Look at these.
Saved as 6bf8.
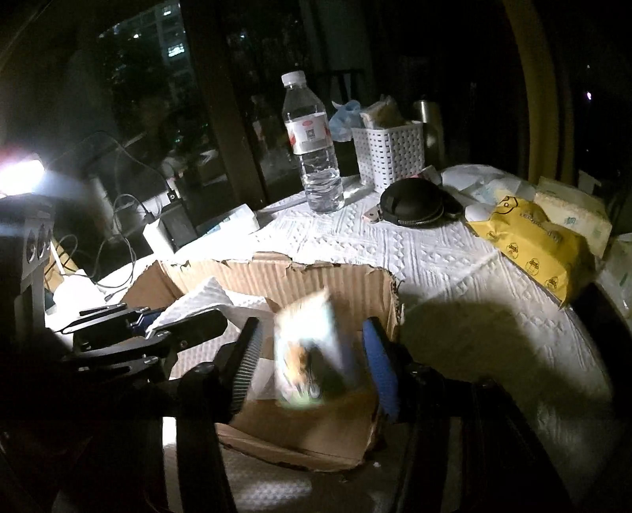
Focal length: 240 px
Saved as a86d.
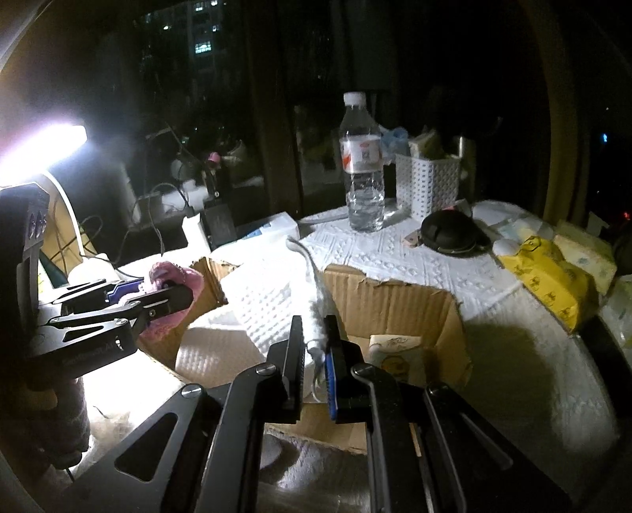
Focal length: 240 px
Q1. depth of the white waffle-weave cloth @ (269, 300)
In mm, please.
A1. 135mm

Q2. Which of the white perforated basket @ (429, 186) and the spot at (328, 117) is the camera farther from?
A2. The spot at (328, 117)

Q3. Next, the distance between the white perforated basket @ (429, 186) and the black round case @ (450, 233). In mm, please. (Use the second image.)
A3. 109mm

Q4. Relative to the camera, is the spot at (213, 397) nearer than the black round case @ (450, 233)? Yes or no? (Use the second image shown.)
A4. Yes

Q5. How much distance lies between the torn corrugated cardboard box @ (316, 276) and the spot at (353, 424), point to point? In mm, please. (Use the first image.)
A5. 112mm

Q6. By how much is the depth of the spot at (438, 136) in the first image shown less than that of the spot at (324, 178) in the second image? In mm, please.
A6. 116mm

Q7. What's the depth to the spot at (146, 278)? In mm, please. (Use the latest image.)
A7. 152mm

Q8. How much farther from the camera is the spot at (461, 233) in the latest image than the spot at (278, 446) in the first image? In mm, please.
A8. 161mm

